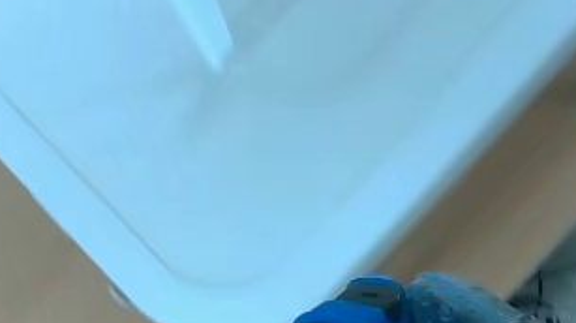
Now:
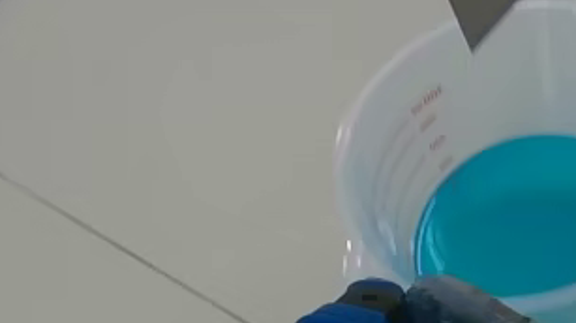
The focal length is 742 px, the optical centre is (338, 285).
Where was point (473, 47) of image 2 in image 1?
out of view
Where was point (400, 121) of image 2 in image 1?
out of view
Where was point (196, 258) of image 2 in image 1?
out of view
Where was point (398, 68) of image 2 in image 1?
out of view
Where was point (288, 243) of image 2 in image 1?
out of view
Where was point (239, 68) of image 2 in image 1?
out of view
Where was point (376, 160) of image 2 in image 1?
out of view
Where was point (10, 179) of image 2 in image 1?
out of view
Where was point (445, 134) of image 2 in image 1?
out of view
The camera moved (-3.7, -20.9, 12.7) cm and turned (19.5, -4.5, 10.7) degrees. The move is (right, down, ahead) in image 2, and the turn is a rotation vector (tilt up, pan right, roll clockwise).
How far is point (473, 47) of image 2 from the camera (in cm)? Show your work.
Match in image 1: out of view, so can't triangulate
Depth ≈ 21.0 cm
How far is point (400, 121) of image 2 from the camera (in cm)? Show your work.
Match in image 1: out of view, so can't triangulate
Depth ≈ 22.4 cm
